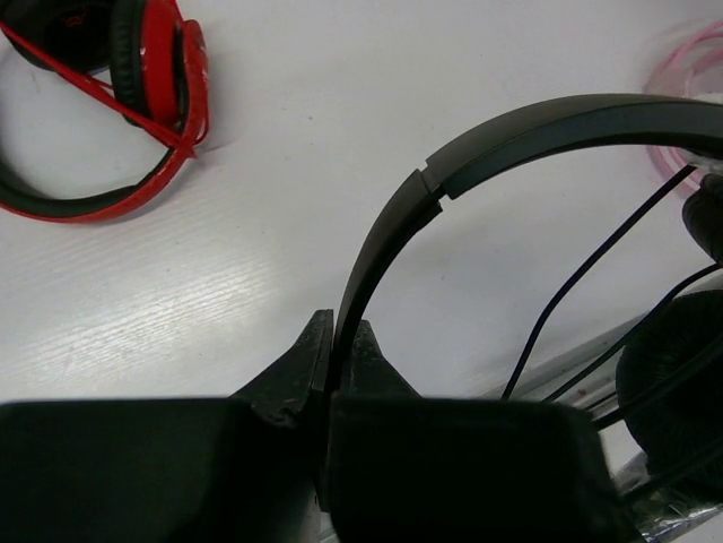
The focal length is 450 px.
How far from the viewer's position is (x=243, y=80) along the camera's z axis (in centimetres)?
36.9

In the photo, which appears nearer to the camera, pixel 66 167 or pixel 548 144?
pixel 548 144

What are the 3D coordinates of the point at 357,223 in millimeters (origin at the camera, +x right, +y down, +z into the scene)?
(-3, -45, 380)

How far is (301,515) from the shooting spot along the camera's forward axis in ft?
0.23

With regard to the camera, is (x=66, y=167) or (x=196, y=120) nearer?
(x=196, y=120)

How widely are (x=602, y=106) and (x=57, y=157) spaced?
15.07 inches

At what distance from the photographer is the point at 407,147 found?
393 millimetres

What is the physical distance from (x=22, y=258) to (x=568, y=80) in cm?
50.0

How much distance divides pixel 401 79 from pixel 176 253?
9.66 inches

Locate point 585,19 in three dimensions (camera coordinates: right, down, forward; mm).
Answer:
(223, -254, 436)

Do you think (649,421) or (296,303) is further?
(296,303)

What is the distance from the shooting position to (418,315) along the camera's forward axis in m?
0.39

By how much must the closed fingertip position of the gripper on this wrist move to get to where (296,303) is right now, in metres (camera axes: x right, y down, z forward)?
(-0.048, 0.007, 0.218)

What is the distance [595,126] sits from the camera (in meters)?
0.08

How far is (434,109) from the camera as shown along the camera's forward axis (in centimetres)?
40.0

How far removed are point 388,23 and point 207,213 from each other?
0.767 feet

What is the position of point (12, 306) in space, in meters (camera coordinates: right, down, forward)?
(-0.260, 0.023, 0.327)

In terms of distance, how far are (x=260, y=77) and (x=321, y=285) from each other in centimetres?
18.3

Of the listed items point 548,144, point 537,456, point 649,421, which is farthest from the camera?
point 649,421

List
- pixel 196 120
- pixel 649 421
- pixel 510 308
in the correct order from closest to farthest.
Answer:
1. pixel 649 421
2. pixel 196 120
3. pixel 510 308

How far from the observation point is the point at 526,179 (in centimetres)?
41.4

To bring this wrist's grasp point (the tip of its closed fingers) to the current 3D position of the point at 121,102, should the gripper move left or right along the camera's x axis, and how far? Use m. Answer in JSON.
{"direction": "left", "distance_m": 0.151}

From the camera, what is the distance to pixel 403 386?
8.7 cm

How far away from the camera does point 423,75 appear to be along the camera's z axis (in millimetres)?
400

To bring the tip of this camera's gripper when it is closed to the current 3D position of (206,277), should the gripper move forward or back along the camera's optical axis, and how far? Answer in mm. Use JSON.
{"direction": "forward", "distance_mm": 205}

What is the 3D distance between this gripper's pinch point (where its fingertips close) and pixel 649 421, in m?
0.12

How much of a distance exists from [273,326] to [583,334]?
28.6cm
